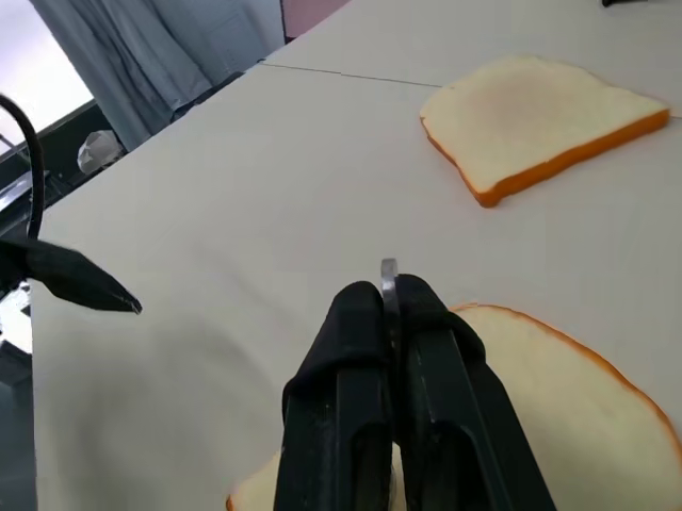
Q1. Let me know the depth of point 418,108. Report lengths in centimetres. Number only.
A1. 34.0

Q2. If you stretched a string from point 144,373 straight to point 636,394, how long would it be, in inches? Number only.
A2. 9.6

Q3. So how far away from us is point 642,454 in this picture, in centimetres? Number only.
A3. 12.6

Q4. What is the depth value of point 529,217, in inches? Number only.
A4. 8.6

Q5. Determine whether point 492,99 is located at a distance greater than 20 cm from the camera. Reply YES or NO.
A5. YES.

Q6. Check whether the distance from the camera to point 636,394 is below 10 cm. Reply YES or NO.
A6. NO.

